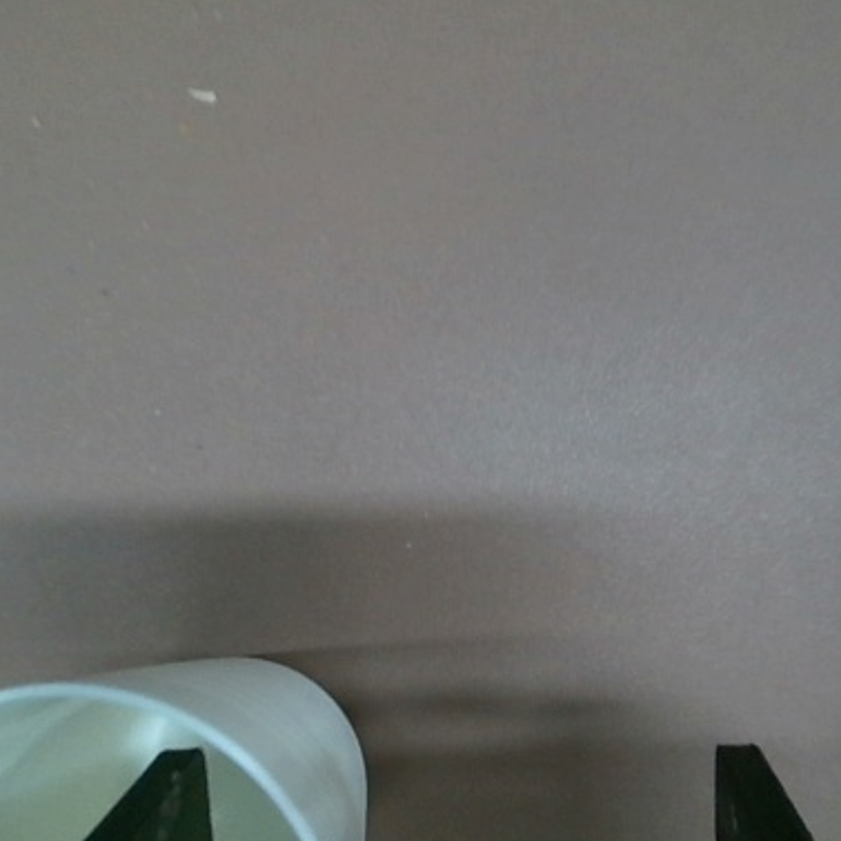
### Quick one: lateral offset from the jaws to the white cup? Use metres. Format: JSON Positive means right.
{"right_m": -0.075}

